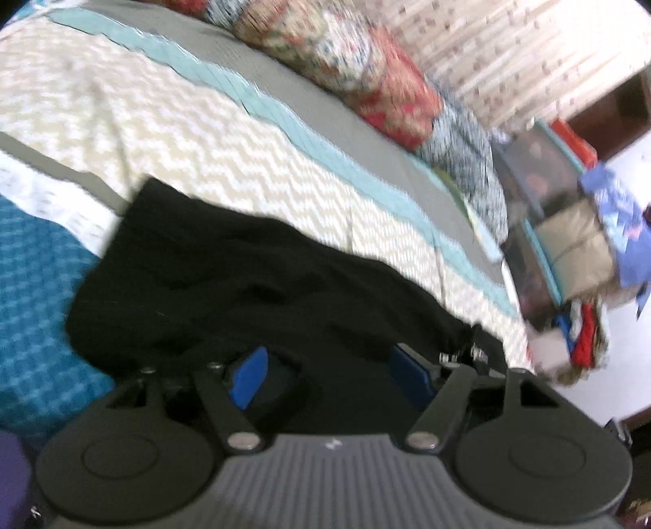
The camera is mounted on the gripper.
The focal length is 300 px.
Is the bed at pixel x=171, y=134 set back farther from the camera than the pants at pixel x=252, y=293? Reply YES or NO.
YES
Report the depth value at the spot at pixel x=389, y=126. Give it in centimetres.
67.7 cm
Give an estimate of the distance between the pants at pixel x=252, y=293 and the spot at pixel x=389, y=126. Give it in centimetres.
63.5 cm
